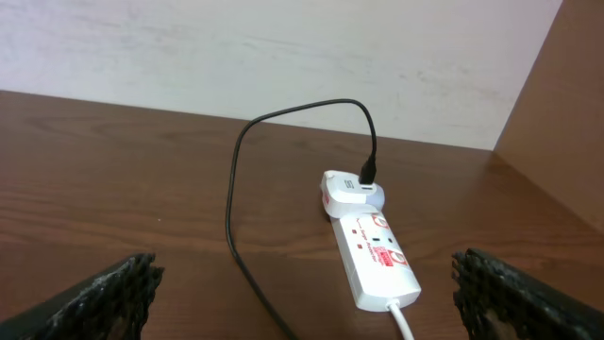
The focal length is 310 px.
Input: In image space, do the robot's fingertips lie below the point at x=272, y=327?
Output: no
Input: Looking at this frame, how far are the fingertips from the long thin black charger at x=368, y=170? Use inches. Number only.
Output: 10.7
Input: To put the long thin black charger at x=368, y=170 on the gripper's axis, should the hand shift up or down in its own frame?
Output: down
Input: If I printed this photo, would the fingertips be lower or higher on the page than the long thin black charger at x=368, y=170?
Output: lower
